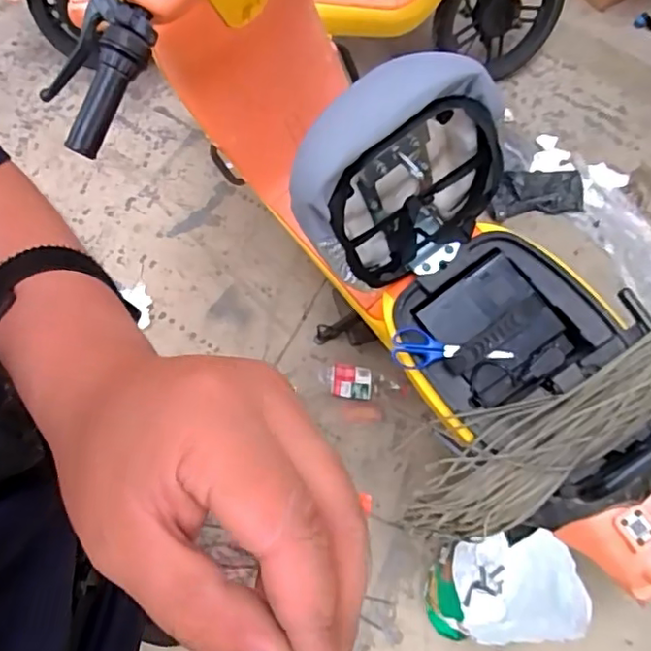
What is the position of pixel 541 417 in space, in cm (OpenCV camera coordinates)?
(28.2, 12.1, 81.3)

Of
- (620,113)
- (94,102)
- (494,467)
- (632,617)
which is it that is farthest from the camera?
(620,113)

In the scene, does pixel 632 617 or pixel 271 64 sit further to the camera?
pixel 632 617

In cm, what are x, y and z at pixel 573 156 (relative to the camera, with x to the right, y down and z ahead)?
(69.7, -48.5, 172.5)

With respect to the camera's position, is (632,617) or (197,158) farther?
(197,158)

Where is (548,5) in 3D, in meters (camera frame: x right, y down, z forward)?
(0.616, -0.901, 1.669)

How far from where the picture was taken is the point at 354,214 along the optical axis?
793 mm

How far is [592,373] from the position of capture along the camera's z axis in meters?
0.84

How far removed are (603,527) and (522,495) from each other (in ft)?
0.97

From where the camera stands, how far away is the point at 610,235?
1657 mm

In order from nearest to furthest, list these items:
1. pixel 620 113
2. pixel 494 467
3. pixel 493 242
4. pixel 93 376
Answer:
pixel 93 376
pixel 494 467
pixel 493 242
pixel 620 113

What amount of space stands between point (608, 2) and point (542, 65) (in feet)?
1.10

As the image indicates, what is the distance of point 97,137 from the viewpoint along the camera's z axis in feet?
1.97

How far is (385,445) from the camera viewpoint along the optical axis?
1409mm

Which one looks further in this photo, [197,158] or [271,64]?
[197,158]

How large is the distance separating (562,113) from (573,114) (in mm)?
34

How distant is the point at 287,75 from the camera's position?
108.6 cm

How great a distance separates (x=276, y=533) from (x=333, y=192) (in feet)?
1.75

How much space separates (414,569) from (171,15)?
1176 millimetres

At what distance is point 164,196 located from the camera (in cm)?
157.5

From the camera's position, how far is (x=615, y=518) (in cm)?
100.8

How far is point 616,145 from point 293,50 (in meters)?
1.18

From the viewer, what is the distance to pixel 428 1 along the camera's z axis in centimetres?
144.9
